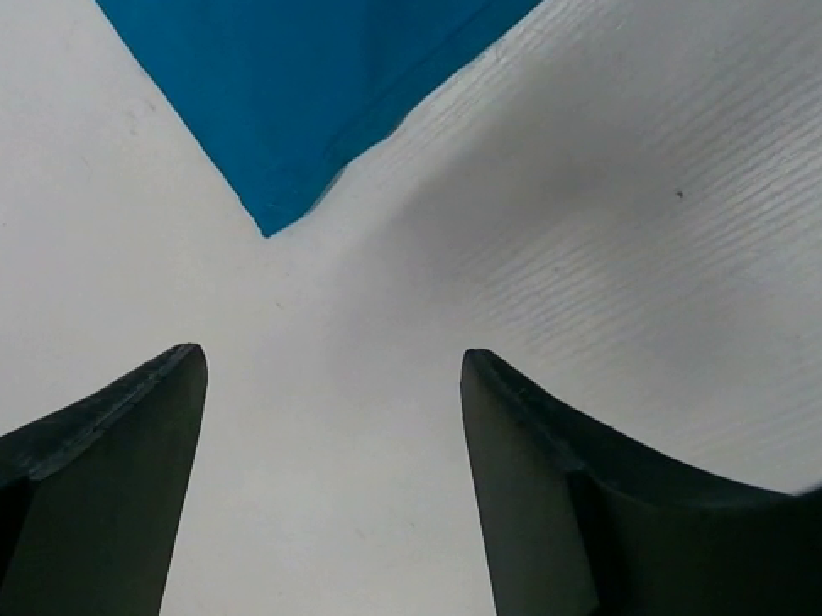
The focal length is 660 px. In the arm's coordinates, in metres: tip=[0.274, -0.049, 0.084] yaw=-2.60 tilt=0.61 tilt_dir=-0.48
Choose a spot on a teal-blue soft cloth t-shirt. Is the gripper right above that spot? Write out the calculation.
Teal-blue soft cloth t-shirt: pixel (293, 4)
Spot straight below the gripper: (416, 262)
Error right in the picture ~ -0.037 m
Error up in the picture ~ 0.076 m
Picture right, in the arm's axes = (cos(yaw), sin(yaw)) = (cos(-2.60), sin(-2.60)) = (-0.857, -0.516)
Picture up, in the arm's axes = (-sin(yaw), cos(yaw)) = (0.516, -0.857)
Move = error right * picture right + error up * picture up = -0.037 * (-0.857, -0.516) + 0.076 * (0.516, -0.857) = (0.071, -0.046) m
New position = tip + move = (0.274, -0.049) + (0.071, -0.046) = (0.345, -0.095) m
Distance to move = sqrt(0.071**2 + (-0.046)**2) = 0.085 m
Lined up (within 0.02 m)? 0.085 >= 0.02, so no
